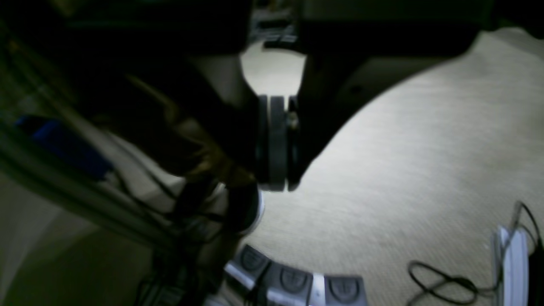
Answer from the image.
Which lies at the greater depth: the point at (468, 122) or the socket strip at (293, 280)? the point at (468, 122)
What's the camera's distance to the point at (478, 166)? 713 mm
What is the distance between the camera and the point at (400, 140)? 839 mm
